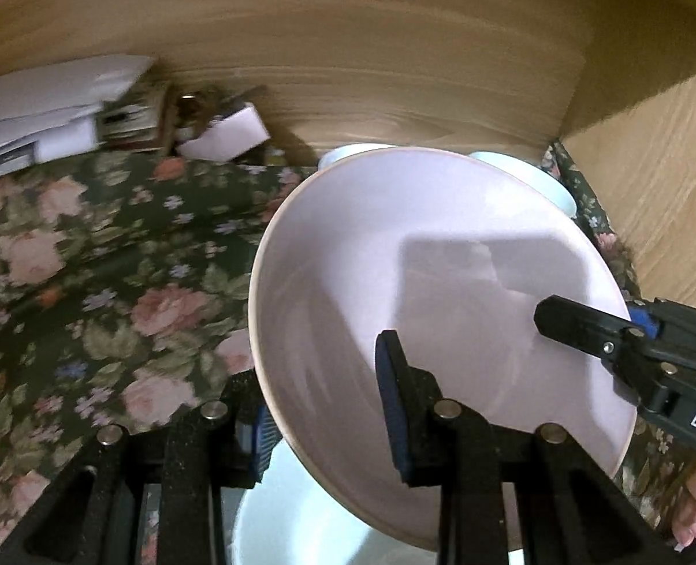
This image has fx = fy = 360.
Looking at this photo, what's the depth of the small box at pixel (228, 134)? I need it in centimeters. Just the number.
25.5
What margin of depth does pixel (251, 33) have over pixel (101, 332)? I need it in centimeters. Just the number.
3.7
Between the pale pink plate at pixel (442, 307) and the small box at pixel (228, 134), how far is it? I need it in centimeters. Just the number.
21.4
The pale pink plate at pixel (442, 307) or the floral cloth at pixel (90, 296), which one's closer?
pale pink plate
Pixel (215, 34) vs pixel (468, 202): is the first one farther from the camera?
Yes
